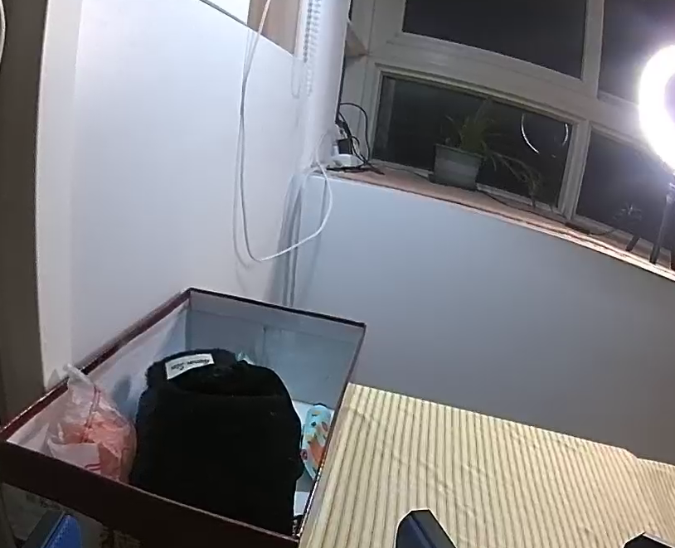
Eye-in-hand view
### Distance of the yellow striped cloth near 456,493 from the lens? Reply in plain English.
Around 0.409 metres.

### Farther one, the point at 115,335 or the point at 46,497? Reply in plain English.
My answer is the point at 115,335.

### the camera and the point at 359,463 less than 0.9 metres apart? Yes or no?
yes

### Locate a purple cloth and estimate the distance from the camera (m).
This image doesn't seem to have a purple cloth in it.

